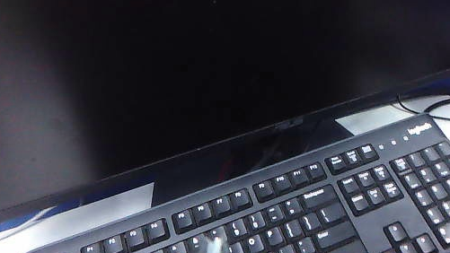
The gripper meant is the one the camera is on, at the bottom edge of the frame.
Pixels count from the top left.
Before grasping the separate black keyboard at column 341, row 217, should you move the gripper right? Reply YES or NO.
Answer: YES
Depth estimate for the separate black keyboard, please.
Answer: around 15.7 inches
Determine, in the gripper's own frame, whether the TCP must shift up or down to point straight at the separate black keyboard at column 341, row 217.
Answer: down
